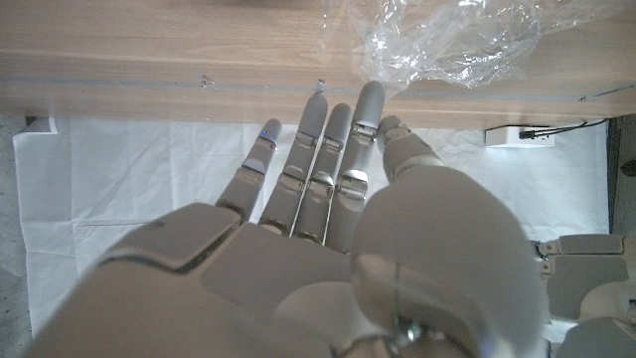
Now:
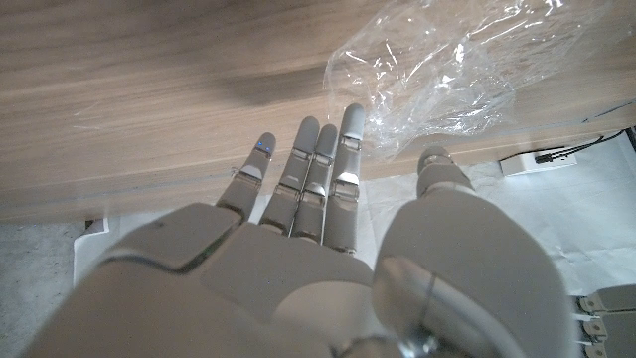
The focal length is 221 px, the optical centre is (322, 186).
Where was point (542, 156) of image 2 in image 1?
[526, 132]
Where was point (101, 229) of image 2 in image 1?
[47, 129]
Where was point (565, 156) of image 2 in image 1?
[546, 136]
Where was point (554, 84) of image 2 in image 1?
[578, 39]
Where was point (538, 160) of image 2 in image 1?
[521, 135]
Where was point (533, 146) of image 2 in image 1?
[521, 120]
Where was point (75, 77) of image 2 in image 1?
out of view
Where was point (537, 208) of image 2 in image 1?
[505, 181]
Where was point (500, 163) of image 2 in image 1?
[485, 133]
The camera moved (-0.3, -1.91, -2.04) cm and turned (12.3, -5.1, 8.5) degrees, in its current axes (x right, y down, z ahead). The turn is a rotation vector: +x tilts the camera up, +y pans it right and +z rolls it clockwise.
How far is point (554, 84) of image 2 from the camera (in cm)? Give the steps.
Match in image 1: (578, 39)
Lens distortion: small, but non-square pixels can throw off triangulation
Depth ≈ 24.1 cm
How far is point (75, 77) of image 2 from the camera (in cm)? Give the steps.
Match in image 1: out of view, so can't triangulate
Depth ≈ 14.3 cm
